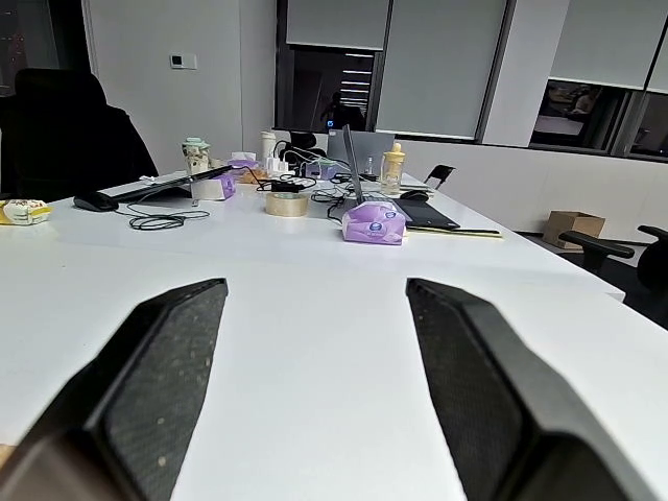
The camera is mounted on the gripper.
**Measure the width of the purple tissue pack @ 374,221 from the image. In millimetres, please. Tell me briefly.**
Close to 85mm.

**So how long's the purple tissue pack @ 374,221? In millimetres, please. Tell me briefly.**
About 125mm.

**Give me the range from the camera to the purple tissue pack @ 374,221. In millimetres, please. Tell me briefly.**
I'd say 625mm.

